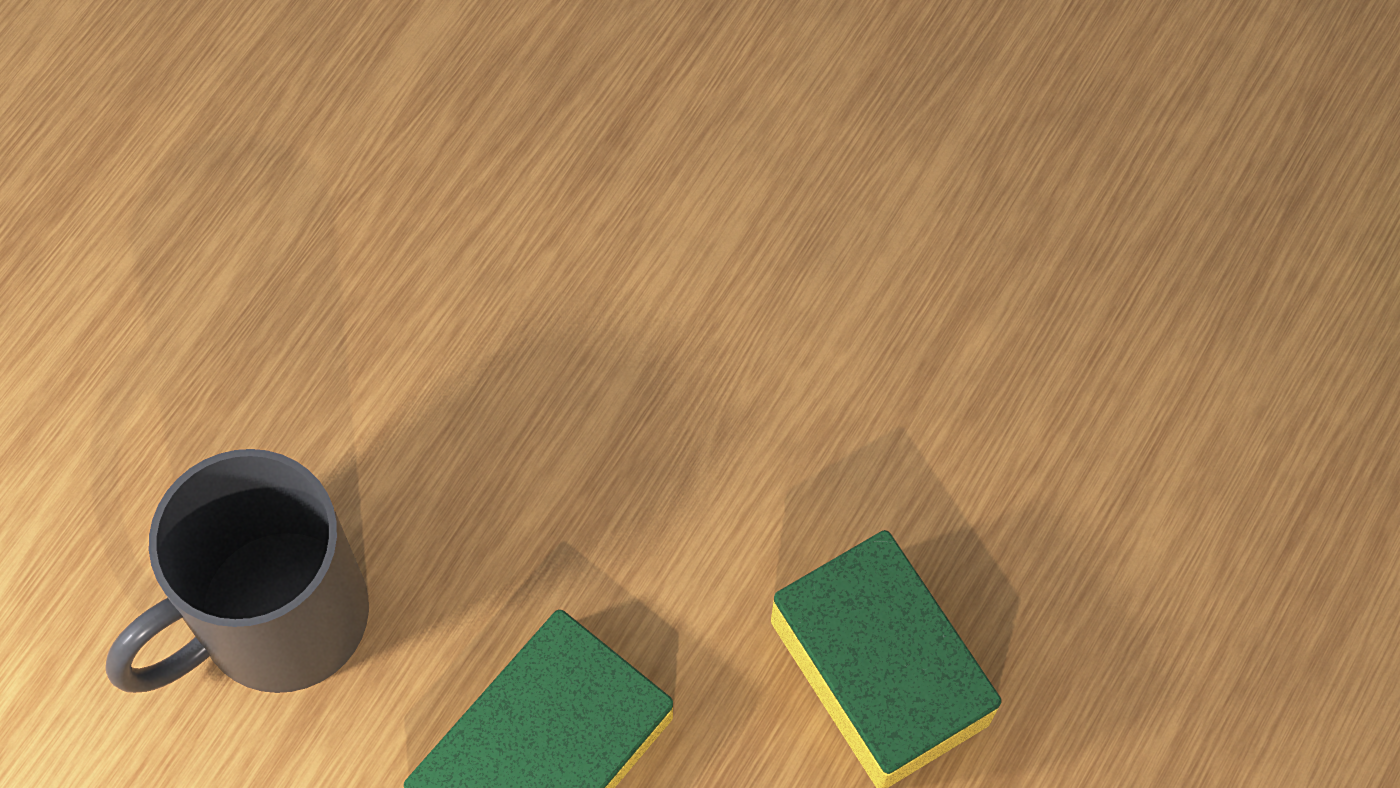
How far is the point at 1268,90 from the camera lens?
1048 mm

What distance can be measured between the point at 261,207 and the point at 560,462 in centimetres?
18.7

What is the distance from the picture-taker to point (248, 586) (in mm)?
946

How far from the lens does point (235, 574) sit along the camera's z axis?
0.948 metres

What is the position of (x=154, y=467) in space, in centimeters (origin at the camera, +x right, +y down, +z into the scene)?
(-23.8, 3.2, 97.0)

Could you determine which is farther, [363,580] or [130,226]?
[130,226]

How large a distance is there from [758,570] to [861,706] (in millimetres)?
88

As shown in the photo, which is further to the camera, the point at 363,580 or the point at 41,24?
the point at 41,24

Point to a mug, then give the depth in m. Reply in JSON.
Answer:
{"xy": [245, 567], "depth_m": 0.949}

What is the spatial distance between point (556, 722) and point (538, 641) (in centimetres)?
3.5

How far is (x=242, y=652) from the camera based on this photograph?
0.877 metres

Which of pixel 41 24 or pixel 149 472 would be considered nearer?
pixel 149 472

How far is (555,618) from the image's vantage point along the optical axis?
0.920 metres

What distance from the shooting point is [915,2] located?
3.494 ft

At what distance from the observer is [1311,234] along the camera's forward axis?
101.9 centimetres

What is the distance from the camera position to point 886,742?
0.889 metres

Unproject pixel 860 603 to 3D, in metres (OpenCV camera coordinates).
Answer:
(0.066, 0.086, 0.911)

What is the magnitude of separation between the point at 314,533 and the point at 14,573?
5.13 inches
